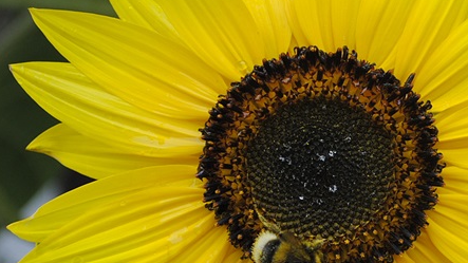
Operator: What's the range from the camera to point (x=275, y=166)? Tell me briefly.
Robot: Point (x=275, y=166) lies at roughly 32.5 centimetres from the camera.
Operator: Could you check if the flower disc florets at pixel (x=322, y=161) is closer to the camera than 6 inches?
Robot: no
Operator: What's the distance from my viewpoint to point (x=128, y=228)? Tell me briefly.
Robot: In this image, the depth of point (x=128, y=228) is roughly 30.3 centimetres.
